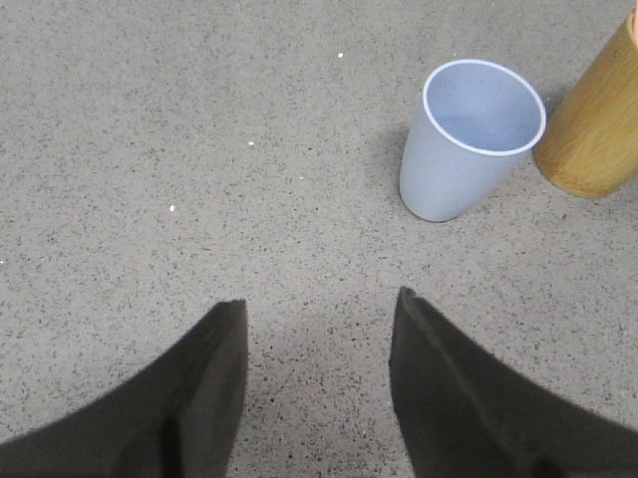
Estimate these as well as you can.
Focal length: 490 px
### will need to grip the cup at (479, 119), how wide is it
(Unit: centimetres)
approx. 6.9 cm

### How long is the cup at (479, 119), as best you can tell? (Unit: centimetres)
approx. 11.4 cm

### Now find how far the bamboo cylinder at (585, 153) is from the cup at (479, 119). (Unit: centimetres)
approx. 9.1 cm

